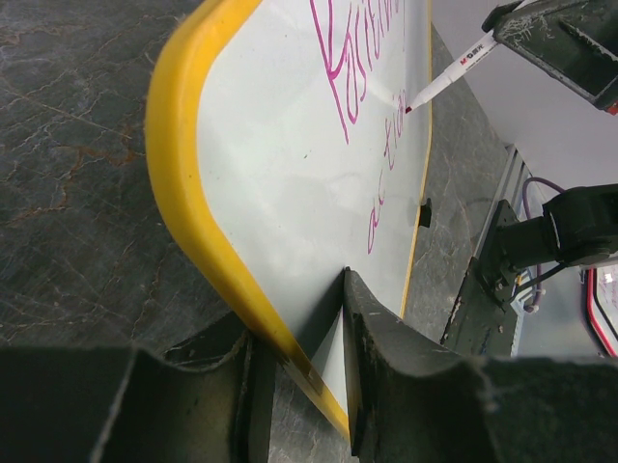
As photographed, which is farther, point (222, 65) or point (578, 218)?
point (578, 218)

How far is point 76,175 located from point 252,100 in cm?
17.5

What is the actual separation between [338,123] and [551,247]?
0.458 meters

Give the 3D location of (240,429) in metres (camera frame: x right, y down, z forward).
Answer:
(-0.012, 0.032, 0.061)

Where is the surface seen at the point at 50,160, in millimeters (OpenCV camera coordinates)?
(-140, -38, 198)

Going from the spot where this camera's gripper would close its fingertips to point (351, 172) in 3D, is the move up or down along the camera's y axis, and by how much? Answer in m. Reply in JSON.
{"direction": "up", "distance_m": 0.042}

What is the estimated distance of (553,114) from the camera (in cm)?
67.3

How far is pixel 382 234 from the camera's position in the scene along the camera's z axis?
21.4cm

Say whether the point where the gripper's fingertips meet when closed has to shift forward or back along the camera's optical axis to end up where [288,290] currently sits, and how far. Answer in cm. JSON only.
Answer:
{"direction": "back", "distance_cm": 5.1}

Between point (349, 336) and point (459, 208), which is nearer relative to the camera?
point (349, 336)

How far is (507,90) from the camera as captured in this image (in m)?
0.685

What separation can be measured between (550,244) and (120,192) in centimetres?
48.6

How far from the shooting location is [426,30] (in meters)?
0.328

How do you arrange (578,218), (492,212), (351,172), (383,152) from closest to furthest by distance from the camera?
(351,172), (383,152), (578,218), (492,212)

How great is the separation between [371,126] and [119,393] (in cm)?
15.7

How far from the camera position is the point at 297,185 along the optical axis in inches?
3.92

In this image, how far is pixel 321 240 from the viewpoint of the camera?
0.120m

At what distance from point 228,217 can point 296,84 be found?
4.3 cm

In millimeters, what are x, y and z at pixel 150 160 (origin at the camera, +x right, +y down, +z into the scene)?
(-24, -11, 55)

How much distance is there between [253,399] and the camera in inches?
2.76

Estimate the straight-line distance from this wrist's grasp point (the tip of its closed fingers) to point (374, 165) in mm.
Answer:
67

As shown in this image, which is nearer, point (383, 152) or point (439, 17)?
point (383, 152)

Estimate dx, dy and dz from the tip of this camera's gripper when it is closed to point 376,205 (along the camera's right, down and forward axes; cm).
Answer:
(3.3, -3.3, 4.2)

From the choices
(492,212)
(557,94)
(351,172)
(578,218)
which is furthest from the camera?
(557,94)

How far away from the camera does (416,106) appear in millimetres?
283

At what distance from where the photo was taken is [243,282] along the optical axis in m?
0.076

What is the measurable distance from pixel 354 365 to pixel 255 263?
0.039 meters
